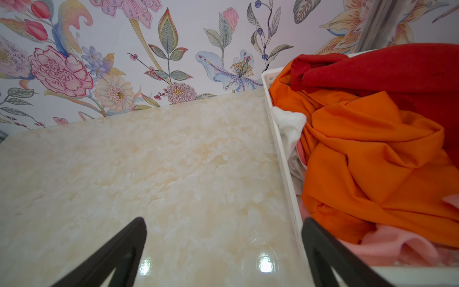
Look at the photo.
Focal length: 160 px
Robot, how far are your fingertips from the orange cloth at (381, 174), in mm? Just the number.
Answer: 216
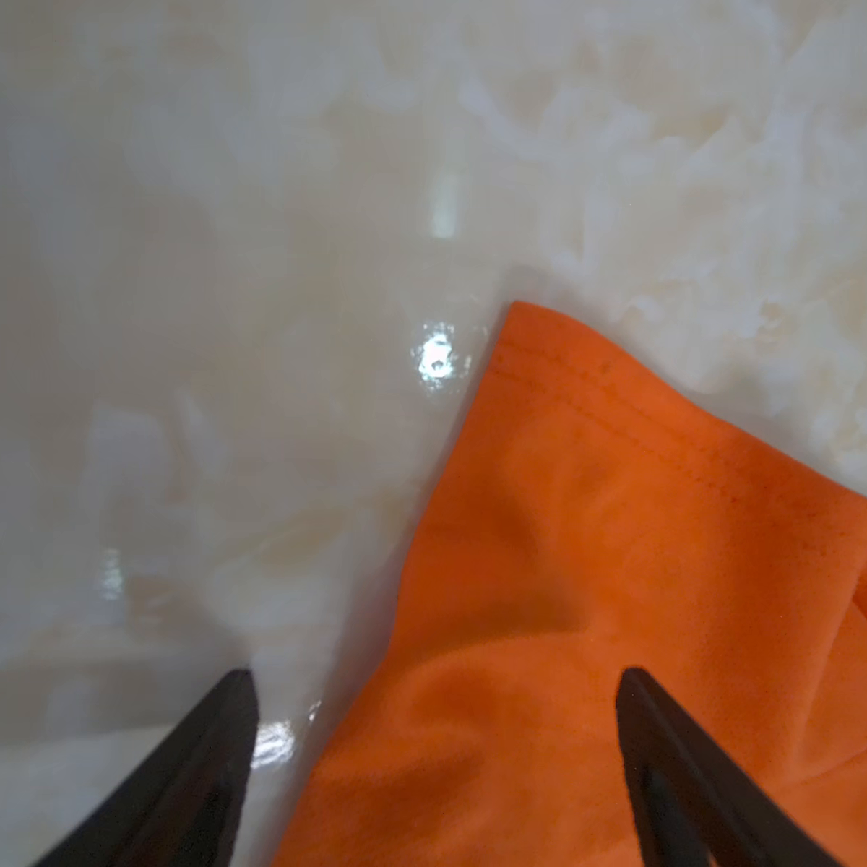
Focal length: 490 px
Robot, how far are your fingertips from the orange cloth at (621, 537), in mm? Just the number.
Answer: 53
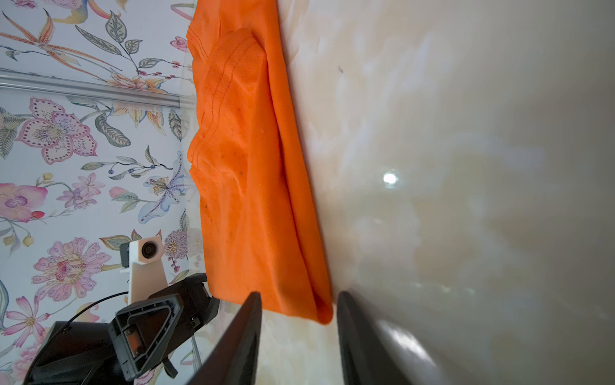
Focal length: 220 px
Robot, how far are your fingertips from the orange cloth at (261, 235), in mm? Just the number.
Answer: 42
